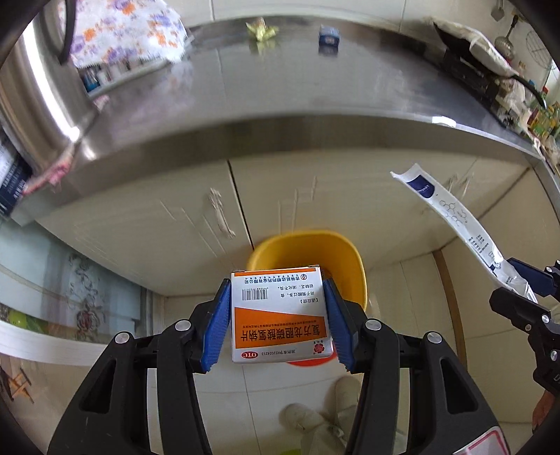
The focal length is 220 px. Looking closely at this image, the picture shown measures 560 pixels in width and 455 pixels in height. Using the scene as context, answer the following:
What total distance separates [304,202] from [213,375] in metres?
0.788

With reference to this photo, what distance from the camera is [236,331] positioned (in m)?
0.096

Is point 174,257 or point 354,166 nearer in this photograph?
point 354,166

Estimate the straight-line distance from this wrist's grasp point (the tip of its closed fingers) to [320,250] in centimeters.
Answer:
37.4

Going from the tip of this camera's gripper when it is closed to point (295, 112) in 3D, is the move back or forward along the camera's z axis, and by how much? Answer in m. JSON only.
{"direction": "forward", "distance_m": 0.038}

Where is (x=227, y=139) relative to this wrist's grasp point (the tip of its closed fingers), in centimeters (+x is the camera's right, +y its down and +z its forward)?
(-4.7, -11.8, 5.1)

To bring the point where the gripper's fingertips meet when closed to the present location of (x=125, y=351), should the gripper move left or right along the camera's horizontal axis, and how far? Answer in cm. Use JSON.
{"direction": "left", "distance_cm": 5.6}

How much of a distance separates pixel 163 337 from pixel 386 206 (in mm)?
403

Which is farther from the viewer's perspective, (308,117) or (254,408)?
(254,408)

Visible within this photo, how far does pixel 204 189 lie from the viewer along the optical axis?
0.265 m

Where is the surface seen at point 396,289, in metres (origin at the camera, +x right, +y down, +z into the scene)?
(0.529, 0.268, 0.831)

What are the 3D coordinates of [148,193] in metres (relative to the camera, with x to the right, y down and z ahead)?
(-0.173, -0.048, 0.246)

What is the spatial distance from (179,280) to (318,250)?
1.449ft

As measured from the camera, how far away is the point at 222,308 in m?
0.094

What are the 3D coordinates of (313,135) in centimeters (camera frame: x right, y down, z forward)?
(3.4, -9.2, 19.2)

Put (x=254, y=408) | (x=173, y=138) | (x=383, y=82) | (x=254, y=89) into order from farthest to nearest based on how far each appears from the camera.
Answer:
(x=254, y=408) > (x=383, y=82) > (x=254, y=89) > (x=173, y=138)

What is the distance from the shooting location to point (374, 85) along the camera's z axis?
0.675 ft

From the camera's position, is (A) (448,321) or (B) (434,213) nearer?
(B) (434,213)

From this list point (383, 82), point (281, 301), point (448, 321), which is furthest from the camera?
point (448, 321)

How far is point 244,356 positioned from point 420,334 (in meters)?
1.000

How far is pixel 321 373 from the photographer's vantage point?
698 millimetres

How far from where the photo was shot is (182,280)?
0.616 m

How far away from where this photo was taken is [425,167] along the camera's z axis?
0.873 ft

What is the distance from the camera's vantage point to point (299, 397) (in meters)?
0.652

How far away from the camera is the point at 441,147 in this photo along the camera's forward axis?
0.214 meters

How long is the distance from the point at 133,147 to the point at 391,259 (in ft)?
2.829

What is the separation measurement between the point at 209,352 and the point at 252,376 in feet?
2.708
